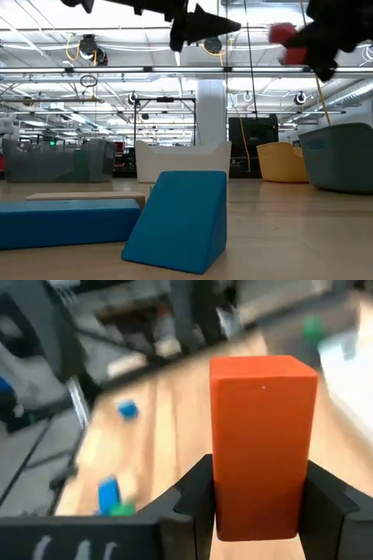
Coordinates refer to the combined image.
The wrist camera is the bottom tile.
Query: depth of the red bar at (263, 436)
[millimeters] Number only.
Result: 71
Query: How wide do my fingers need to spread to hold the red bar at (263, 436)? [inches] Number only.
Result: 1
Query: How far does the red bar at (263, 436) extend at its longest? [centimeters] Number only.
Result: 6
